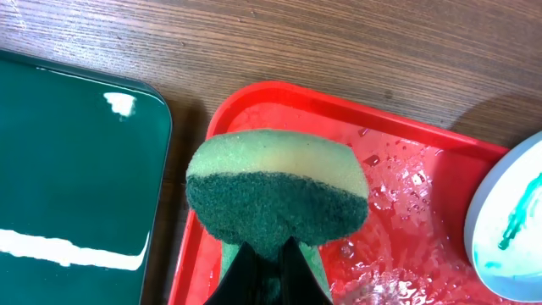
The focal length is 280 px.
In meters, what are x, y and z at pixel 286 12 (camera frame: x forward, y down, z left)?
(0.205, -0.106, -0.011)

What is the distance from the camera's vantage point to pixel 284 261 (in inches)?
2.93

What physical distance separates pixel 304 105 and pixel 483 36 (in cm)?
16.9

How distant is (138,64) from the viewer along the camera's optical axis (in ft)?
0.646

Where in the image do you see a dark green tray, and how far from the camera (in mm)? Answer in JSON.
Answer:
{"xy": [76, 169], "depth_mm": 199}

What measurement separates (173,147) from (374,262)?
205mm

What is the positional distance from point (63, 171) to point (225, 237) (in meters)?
0.179

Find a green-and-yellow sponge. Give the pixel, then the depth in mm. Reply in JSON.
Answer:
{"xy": [274, 195], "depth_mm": 80}

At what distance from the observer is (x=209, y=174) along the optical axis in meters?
0.080

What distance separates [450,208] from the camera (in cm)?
25.5

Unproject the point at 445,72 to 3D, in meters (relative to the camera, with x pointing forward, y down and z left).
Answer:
(0.233, -0.069, -0.149)

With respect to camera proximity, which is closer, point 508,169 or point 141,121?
point 141,121

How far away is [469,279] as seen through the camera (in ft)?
0.900

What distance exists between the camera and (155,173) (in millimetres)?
208

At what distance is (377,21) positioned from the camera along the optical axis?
217 millimetres

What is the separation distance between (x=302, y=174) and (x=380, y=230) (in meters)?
0.200

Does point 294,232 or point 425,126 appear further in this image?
point 425,126

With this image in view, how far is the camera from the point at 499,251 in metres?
0.266

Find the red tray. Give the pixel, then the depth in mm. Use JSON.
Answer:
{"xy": [398, 161], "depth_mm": 238}

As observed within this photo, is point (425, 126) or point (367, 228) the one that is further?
point (367, 228)
